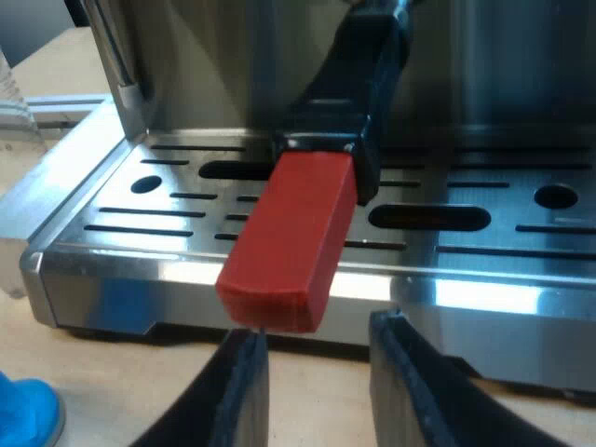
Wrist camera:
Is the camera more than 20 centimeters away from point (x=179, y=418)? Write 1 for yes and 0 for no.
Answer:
0
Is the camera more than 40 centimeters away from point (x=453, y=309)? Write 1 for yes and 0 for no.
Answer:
0
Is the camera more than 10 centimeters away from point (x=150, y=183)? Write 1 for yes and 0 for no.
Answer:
1
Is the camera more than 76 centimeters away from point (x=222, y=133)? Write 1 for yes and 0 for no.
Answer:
0
